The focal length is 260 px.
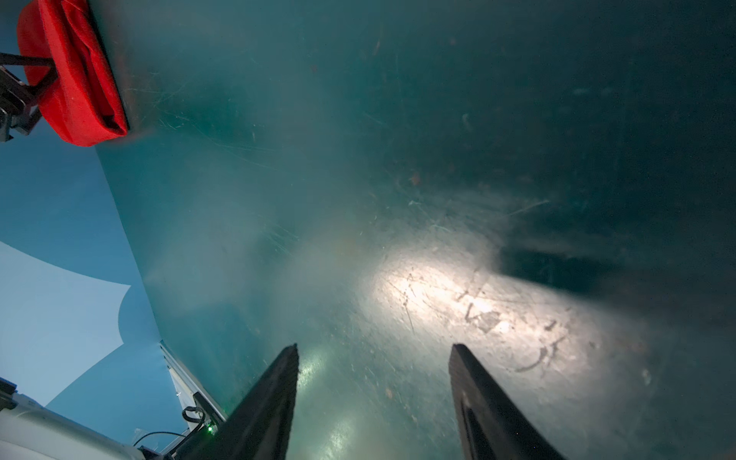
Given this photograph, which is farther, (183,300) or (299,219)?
(183,300)

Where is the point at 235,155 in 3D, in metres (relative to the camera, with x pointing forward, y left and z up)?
(0.204, 0.106, 0.048)

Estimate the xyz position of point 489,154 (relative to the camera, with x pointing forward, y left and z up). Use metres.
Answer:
(0.099, -0.046, 0.023)

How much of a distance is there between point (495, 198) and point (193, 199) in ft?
0.98

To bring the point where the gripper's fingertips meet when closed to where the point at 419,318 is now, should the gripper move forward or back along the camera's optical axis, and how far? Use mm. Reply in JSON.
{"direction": "forward", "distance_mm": 46}

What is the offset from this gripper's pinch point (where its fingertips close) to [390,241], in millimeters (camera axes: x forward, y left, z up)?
(44, -12, 40)

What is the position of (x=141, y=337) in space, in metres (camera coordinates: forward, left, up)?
(0.628, 0.555, -0.268)

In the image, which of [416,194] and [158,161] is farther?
[158,161]

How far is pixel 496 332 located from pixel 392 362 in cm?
7.3

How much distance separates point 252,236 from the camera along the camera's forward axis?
0.22 m

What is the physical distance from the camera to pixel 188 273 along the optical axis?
14.05 inches

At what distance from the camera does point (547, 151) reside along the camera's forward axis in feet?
0.29

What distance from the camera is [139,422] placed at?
667 millimetres

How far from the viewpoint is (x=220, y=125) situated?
206mm

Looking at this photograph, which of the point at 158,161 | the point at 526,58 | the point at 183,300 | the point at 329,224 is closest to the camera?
the point at 526,58

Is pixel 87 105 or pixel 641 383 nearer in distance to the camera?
pixel 641 383

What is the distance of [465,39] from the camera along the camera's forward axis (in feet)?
0.31

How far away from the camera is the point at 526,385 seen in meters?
0.12

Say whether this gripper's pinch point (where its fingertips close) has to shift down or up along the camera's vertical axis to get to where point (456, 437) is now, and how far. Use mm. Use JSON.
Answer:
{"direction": "down", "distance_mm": 67}

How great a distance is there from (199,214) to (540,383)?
1.042 ft

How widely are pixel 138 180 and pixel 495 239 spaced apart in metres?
0.49

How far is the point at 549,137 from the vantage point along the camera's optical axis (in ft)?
0.28

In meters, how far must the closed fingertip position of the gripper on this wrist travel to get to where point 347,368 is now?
0.11

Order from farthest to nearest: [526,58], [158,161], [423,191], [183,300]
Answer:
[183,300] → [158,161] → [423,191] → [526,58]

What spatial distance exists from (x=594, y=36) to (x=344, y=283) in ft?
0.50

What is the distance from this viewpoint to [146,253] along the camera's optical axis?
479 millimetres

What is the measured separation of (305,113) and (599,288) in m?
0.15
